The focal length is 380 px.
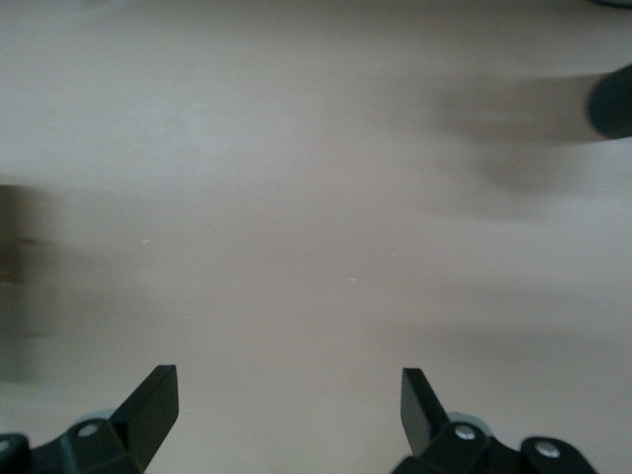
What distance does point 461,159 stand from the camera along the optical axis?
1.887 feet

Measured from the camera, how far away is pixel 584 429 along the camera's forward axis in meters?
0.616

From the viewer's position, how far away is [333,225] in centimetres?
60.6

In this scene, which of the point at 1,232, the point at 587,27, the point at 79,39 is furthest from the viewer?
the point at 1,232

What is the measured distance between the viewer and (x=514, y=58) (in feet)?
1.803

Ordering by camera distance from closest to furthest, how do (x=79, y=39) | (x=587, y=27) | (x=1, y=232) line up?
(x=587, y=27), (x=79, y=39), (x=1, y=232)

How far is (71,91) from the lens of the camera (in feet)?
2.012

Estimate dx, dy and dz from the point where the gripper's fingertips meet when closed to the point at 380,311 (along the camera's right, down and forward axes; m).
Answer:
(0.111, 0.058, 0.455)

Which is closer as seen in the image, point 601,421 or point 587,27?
point 587,27

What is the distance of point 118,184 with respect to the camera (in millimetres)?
628

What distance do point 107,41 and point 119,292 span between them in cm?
40.8

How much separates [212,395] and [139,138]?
1.481ft

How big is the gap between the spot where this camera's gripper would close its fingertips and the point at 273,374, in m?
0.520

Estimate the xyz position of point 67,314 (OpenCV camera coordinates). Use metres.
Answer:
(-0.443, 0.134, 0.669)

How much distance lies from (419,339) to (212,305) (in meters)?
0.346

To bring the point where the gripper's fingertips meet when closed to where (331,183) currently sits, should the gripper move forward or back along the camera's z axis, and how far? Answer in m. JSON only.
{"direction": "forward", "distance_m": 0.433}

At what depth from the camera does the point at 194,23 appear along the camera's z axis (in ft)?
1.911

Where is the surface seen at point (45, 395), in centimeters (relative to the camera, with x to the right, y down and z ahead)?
(-50.1, 28.9, 69.5)

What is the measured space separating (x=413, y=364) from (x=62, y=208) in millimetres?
644

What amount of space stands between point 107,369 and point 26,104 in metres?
0.471

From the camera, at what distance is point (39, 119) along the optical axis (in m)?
0.625

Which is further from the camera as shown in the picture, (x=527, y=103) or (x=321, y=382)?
(x=321, y=382)

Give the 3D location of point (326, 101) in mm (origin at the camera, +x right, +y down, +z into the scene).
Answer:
(12, -209, 581)

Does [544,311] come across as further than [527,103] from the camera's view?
Yes

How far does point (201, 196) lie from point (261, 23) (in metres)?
0.280

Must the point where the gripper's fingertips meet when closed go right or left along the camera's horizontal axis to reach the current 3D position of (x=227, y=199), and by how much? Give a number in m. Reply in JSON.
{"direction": "left", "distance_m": 0.136}

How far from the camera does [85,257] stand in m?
0.651
